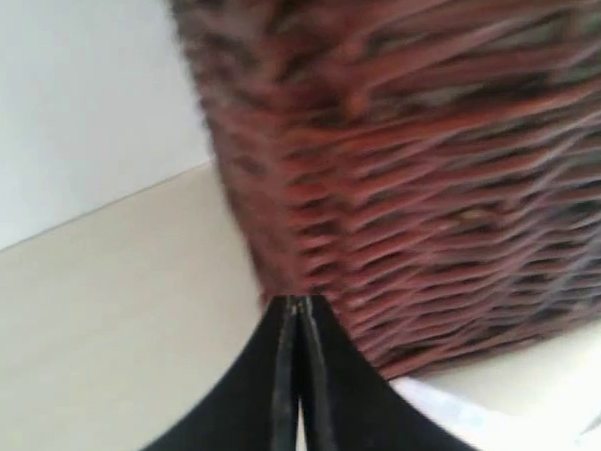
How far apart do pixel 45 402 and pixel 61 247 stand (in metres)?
0.110

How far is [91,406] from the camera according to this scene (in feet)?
0.903

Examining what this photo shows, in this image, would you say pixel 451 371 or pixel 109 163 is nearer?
pixel 451 371

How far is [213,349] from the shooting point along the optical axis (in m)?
0.295

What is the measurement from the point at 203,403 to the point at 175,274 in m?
0.265

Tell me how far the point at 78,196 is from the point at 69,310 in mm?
82

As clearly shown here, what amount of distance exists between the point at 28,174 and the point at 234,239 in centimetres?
13.9

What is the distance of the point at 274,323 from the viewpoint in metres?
0.101

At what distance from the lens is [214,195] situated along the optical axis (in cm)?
37.5

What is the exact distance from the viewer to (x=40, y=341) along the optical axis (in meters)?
0.300

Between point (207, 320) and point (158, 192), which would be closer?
point (207, 320)

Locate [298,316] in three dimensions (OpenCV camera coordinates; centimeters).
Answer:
(-0.1, 1.9, 10.3)

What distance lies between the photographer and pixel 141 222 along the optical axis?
0.359 meters

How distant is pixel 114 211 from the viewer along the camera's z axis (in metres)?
0.365

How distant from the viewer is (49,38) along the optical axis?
0.266m

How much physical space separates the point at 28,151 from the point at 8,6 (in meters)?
0.090

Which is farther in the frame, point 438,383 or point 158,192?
point 158,192

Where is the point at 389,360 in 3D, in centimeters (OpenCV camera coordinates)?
(4.8, 7.2, 27.1)

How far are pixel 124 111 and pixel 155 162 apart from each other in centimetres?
5.2

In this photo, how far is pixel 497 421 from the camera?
0.875 ft

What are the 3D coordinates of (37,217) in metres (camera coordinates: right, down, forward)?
(-0.182, -0.006, 0.340)
